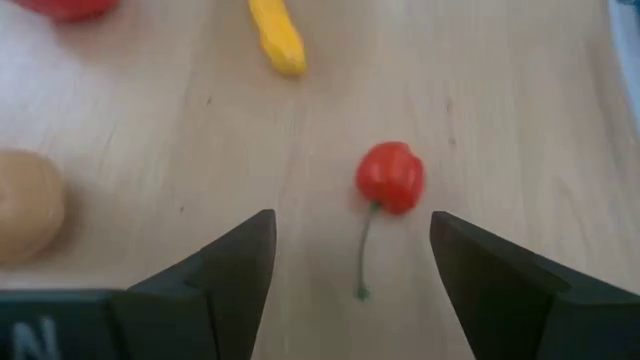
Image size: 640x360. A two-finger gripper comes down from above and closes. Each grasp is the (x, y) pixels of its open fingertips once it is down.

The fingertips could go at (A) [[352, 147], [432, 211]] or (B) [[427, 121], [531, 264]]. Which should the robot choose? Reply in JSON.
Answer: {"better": "A", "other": "misses"}

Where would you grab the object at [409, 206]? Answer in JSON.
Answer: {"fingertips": [[343, 203], [431, 152]]}

